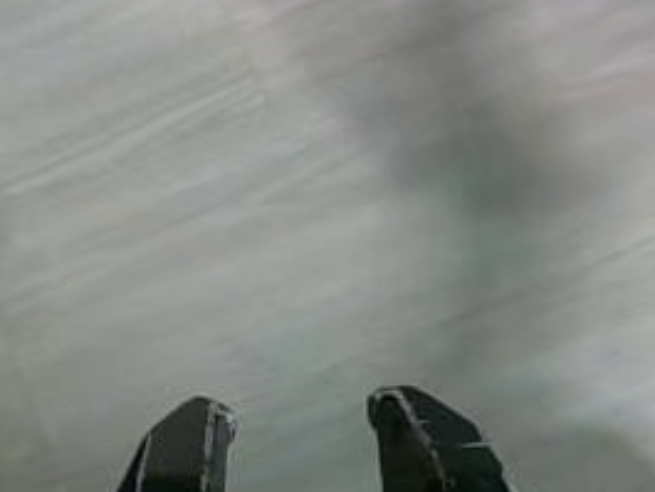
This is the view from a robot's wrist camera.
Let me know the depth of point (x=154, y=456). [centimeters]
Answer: 8.9 cm
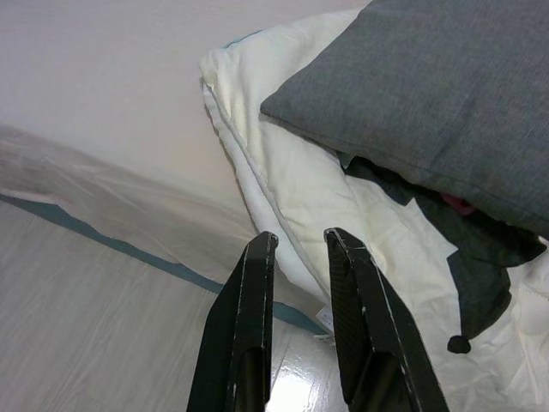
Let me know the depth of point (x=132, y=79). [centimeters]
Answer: 45.9 cm
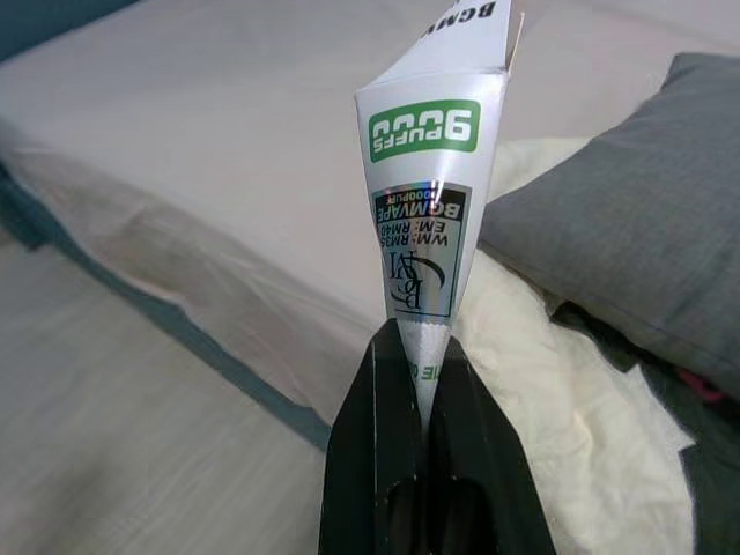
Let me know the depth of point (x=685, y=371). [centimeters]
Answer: 31.6 cm
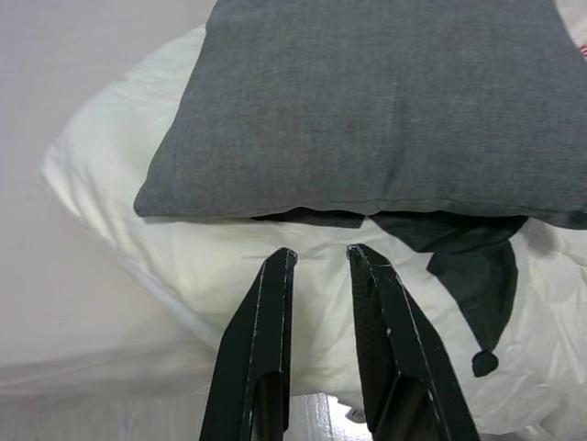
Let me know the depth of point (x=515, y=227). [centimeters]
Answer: 26.1 cm
